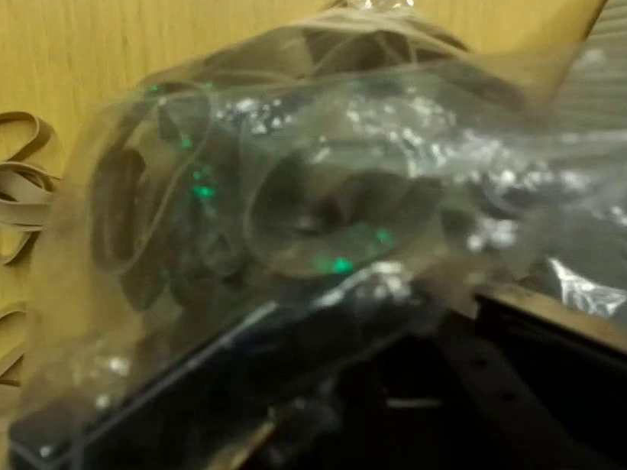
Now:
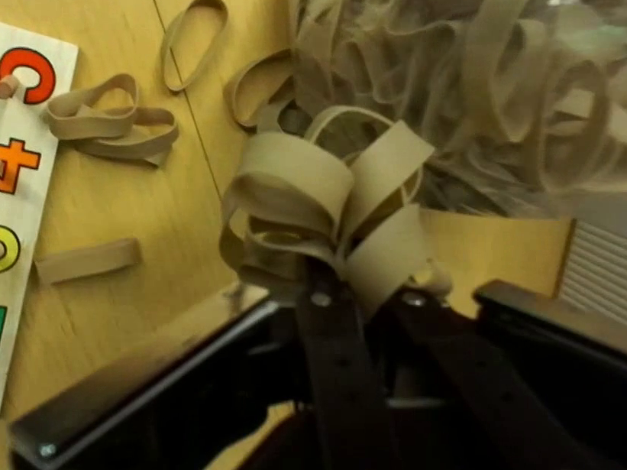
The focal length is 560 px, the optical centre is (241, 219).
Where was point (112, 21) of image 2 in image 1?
out of view
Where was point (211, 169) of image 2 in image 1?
out of view
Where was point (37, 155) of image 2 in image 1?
out of view
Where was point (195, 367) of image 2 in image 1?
on the gripper
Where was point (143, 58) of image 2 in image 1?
out of view
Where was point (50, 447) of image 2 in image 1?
on the gripper
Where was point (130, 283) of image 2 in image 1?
out of view
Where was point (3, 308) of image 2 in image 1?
out of view
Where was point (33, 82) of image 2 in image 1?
out of view
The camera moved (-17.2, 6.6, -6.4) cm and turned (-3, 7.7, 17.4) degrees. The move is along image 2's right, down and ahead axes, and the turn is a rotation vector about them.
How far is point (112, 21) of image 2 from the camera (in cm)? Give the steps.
Same point in image 1: out of view, so can't triangulate
Estimated depth ~ 28.7 cm
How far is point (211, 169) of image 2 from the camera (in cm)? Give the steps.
Same point in image 1: out of view, so can't triangulate
Estimated depth ~ 32.3 cm
